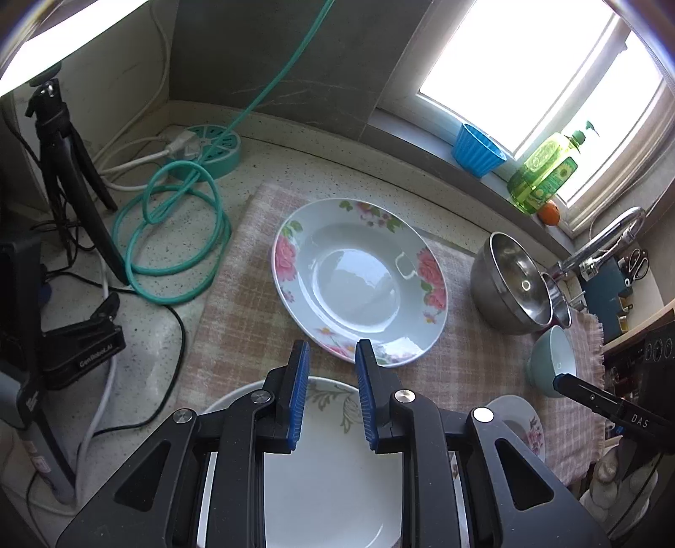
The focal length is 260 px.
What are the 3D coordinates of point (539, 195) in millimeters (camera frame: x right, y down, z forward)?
(453, -185, 413)

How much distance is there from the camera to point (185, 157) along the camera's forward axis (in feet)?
0.871

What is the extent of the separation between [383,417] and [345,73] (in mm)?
409

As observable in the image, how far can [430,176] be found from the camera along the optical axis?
418 millimetres

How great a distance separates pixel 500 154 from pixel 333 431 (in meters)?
0.553

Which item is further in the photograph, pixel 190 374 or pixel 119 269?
pixel 119 269

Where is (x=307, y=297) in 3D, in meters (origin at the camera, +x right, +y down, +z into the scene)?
(-0.022, 0.015, 0.220)

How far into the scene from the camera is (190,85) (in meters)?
0.296

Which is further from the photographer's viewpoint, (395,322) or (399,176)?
(399,176)

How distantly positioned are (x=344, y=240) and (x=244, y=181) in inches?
6.76

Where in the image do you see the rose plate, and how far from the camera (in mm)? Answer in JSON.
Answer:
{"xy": [358, 283], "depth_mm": 264}

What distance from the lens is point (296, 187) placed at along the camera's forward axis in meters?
0.353

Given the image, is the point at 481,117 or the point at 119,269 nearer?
the point at 119,269

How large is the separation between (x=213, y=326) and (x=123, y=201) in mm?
234

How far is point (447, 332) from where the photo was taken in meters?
0.271

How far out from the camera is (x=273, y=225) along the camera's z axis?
0.261 m

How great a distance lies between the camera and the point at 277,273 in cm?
20.0

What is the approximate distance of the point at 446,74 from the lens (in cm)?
36.2
